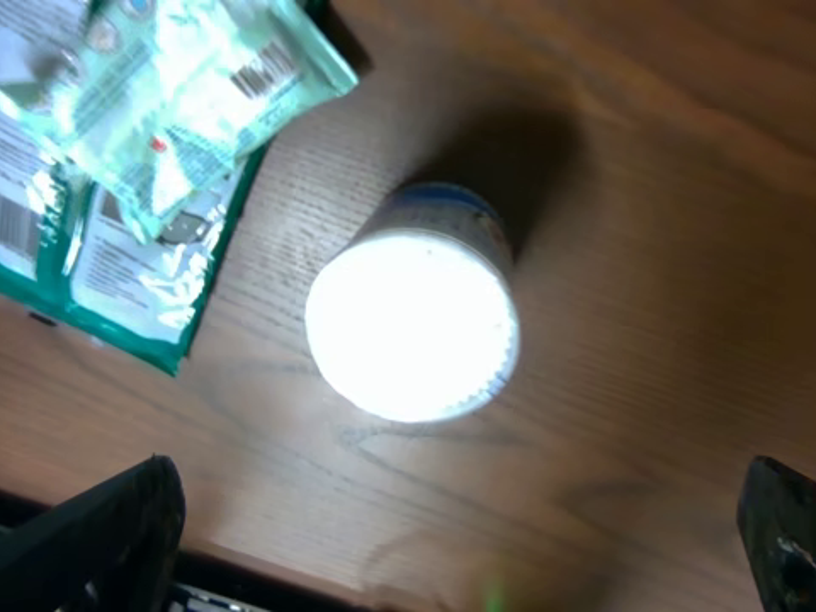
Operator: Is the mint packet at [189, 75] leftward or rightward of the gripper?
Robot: left
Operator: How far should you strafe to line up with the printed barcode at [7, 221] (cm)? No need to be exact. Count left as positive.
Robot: 23
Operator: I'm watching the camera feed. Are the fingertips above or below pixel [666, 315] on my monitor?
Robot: below
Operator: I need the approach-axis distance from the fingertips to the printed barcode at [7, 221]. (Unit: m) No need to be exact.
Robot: 0.19
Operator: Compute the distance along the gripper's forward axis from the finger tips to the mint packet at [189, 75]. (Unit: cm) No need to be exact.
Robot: 16
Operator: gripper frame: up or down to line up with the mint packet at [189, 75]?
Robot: up
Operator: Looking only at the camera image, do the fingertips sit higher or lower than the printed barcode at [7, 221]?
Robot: lower
